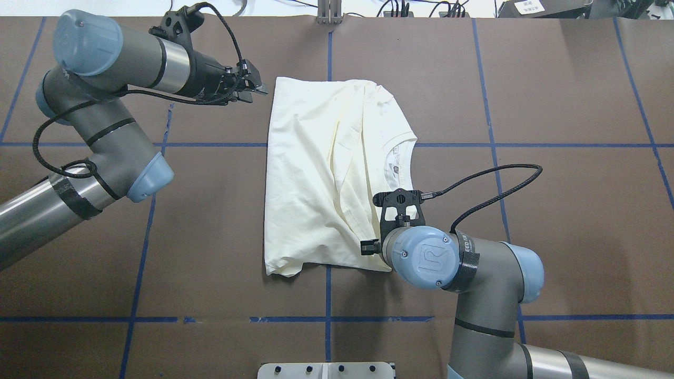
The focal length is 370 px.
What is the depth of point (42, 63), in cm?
97.6
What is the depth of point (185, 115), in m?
0.926
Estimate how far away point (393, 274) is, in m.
0.792
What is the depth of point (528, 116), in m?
0.934
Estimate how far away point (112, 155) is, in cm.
52.8
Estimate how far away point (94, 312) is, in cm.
75.2
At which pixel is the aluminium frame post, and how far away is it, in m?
(329, 11), 0.992 m
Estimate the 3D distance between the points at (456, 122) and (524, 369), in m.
0.621
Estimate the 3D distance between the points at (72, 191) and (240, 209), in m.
0.367
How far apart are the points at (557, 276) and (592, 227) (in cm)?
14.6
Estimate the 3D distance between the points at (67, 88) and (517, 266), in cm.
63.8
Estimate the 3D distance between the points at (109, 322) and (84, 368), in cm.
8.9
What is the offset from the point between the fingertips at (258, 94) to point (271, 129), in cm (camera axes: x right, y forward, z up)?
-0.5, 16.8, -4.3
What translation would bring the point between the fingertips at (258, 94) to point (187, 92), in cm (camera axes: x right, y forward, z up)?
-7.7, -15.2, -3.7
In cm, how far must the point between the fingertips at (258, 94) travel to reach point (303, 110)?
18.2
